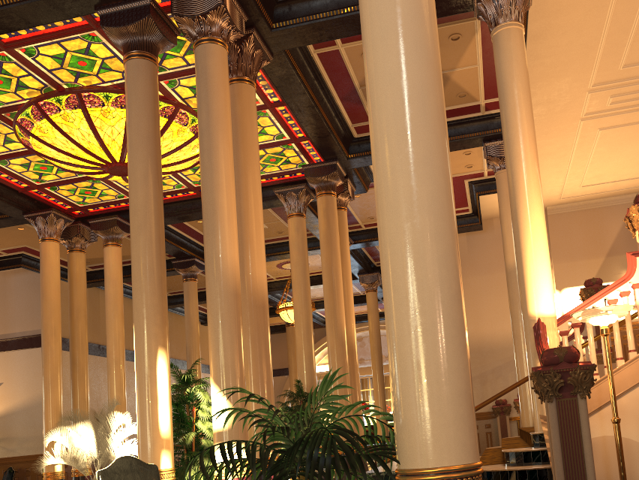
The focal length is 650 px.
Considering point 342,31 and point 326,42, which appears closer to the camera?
point 342,31

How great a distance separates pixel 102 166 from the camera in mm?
10857

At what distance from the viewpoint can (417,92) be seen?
292cm

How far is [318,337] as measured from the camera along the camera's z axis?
29068 mm

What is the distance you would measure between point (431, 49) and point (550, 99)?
895cm

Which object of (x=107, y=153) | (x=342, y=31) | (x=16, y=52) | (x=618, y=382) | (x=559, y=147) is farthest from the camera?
(x=559, y=147)

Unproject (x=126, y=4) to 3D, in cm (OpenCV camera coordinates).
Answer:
(-207, -246, 771)

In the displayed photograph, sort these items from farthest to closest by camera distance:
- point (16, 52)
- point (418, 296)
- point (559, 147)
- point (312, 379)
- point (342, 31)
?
1. point (559, 147)
2. point (312, 379)
3. point (16, 52)
4. point (342, 31)
5. point (418, 296)

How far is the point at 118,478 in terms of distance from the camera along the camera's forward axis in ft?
16.1

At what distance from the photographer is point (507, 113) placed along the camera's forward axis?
7.27 m

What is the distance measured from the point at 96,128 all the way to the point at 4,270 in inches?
370

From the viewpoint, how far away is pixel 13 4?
7.73 meters

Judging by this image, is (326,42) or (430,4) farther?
(326,42)

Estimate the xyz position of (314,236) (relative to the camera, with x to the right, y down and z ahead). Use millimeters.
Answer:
(-111, -56, 17000)

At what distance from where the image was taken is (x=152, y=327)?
6.83 m

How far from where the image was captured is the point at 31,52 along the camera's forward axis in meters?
9.01

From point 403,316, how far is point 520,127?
199 inches

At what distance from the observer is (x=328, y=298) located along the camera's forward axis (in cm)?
1139

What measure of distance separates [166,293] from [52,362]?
22.0 ft

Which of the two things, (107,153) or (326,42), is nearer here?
(326,42)

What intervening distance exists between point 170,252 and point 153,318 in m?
9.78

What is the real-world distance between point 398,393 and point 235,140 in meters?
5.87

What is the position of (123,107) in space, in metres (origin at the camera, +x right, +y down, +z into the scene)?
(-2.77, -1.81, 9.96)
